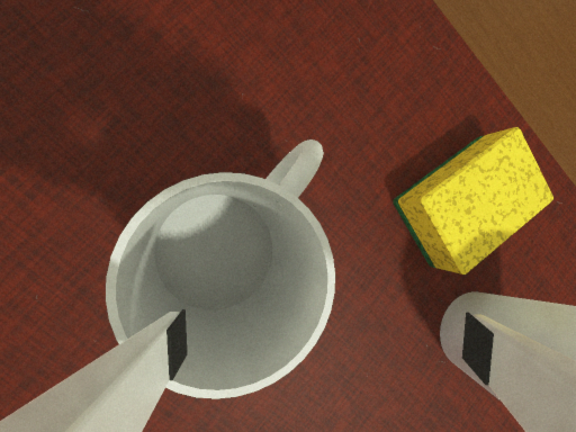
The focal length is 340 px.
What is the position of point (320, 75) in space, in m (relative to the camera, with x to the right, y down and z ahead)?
(0.022, -0.098, 0.236)

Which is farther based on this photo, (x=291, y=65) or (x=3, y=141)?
(x=291, y=65)

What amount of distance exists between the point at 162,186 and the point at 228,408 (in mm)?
152

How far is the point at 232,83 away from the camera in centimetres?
22.1

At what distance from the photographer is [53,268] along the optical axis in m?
0.196

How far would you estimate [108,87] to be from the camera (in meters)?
0.202

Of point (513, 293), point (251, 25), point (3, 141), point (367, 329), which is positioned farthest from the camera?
point (513, 293)

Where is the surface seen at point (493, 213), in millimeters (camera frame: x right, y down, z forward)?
(141, -2, 232)

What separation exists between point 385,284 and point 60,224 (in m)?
0.218

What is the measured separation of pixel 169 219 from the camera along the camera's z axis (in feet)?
0.682

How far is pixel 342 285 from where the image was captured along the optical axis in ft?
0.796

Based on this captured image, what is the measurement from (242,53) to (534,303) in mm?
249

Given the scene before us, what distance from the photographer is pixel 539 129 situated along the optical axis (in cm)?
119.3

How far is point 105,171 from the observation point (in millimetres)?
202

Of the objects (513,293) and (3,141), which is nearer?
(3,141)

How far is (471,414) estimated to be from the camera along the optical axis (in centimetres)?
27.3

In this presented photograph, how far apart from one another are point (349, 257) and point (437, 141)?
114 mm
